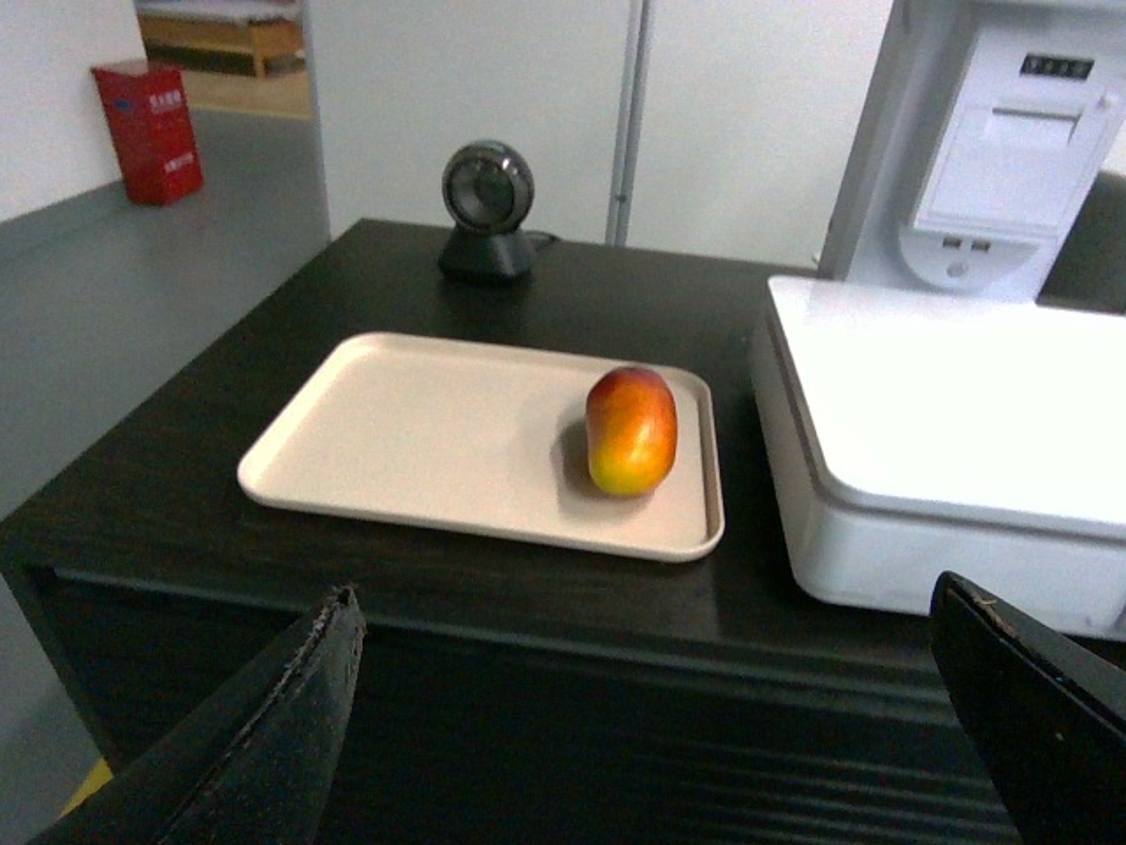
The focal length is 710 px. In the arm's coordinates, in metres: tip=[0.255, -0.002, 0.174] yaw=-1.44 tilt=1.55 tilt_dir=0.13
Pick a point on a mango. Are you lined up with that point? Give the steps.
Mango: pixel (630, 409)
Going straight down, the gripper lands: below the picture
Error right in the picture ≈ 0.039 m
Error up in the picture ≈ 0.315 m
Picture right, in the arm's axes = (cos(yaw), sin(yaw)) = (cos(-1.44), sin(-1.44)) = (0.130, -0.991)
Picture up, in the arm's axes = (-sin(yaw), cos(yaw)) = (0.991, 0.130)
Move = error right × picture right + error up × picture up = 0.039 × (0.130, -0.991) + 0.315 × (0.991, 0.130) = (0.317, 0.002) m
New position = tip + move = (0.255, -0.002) + (0.317, 0.002) = (0.572, 0.000) m
Distance to move = √(0.317² + 0.002²) = 0.317 m
Lined up (within 0.02 m)? 0.317 ≥ 0.02, so no
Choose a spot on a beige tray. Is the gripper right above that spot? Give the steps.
Beige tray: pixel (454, 435)
Going straight down, the gripper lands: below the picture
Error right in the picture ≈ -0.076 m
Error up in the picture ≈ 0.353 m
Picture right, in the arm's axes = (cos(yaw), sin(yaw)) = (cos(-1.44), sin(-1.44)) = (0.130, -0.991)
Picture up, in the arm's axes = (-sin(yaw), cos(yaw)) = (0.991, 0.130)
Move = error right × picture right + error up × picture up = -0.076 × (0.130, -0.991) + 0.353 × (0.991, 0.130) = (0.340, 0.121) m
New position = tip + move = (0.255, -0.002) + (0.340, 0.121) = (0.595, 0.119) m
Distance to move = √(0.340² + 0.121²) = 0.361 m
Lined up (within 0.02 m)? 0.361 ≥ 0.02, so no
